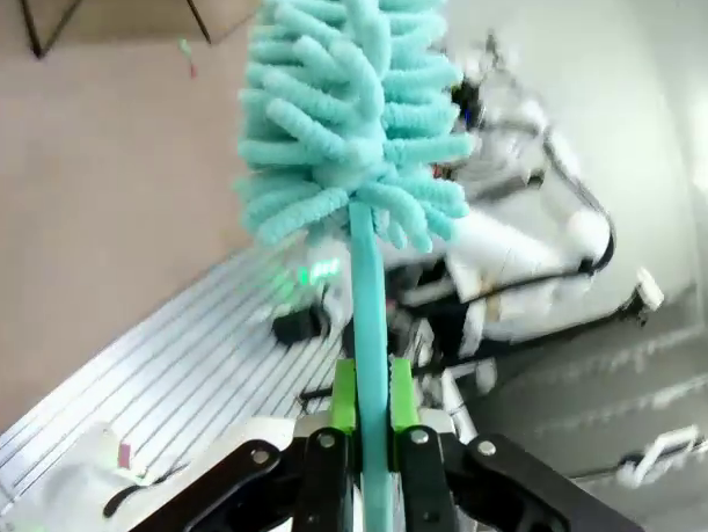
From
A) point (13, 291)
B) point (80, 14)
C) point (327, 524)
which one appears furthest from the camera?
point (80, 14)

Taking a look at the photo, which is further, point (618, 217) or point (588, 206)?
point (618, 217)

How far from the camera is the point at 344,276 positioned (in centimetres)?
103.8

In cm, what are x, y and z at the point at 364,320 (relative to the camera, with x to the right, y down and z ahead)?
(0.3, 1.6, 12.5)

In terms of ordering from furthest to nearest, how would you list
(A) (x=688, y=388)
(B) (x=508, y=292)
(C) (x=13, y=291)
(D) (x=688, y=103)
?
1. (A) (x=688, y=388)
2. (D) (x=688, y=103)
3. (B) (x=508, y=292)
4. (C) (x=13, y=291)

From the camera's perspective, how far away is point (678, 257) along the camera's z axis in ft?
10.653

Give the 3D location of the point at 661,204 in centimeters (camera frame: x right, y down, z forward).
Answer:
(283.4, -60.6, 313.4)

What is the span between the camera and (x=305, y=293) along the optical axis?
1.026 meters

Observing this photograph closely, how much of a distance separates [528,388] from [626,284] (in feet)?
4.875

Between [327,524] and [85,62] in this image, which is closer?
[327,524]

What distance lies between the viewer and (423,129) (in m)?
0.134

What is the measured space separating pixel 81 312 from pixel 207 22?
634 mm

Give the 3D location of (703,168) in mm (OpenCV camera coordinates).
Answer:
(2666, -789, 2353)

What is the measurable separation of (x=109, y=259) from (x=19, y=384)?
19.0cm

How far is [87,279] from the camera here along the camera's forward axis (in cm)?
41.5

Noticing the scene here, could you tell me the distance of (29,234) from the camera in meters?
0.361

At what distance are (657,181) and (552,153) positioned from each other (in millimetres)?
3148

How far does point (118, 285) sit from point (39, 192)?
0.150 meters

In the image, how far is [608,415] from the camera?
110.76 inches

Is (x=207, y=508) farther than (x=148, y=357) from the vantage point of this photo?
No

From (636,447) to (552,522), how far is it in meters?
3.397

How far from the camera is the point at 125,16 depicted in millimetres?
534

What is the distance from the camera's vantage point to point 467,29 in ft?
10.541
